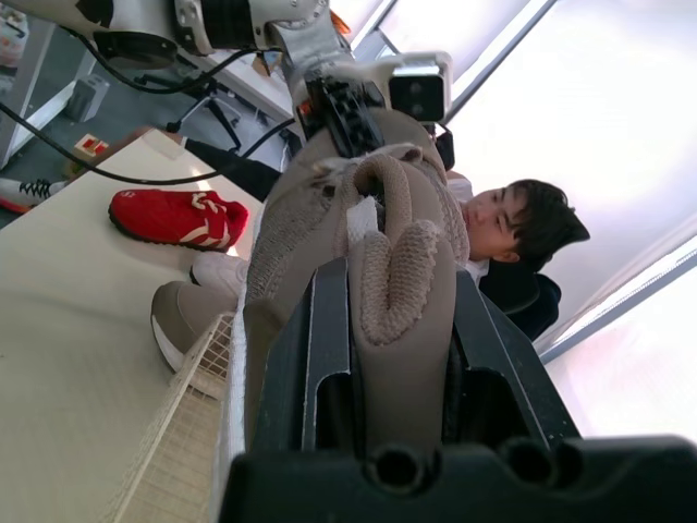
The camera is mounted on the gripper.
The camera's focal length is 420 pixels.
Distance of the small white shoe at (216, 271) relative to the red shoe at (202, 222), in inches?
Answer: approx. 2.6 inches
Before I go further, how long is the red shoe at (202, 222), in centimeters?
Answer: approx. 16.2 centimeters
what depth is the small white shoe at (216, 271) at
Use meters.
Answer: approx. 0.504 meters
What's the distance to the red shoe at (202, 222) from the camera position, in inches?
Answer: approx. 20.5 inches
